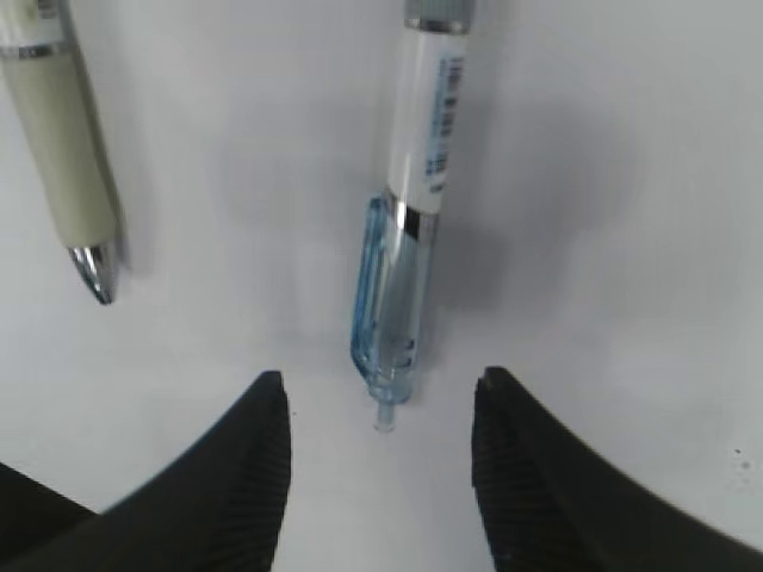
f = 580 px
For a straight-on approach to the white strip at (433, 56), shift the end effector 1.0 centimeters to the right and 6.4 centimeters up.
From the end effector fingertips to the grey pen at (36, 44) it is 9.1 centimeters.
Looking down the gripper's axis, the fingertips are behind the white strip at (433, 56) by 1.0 centimeters.
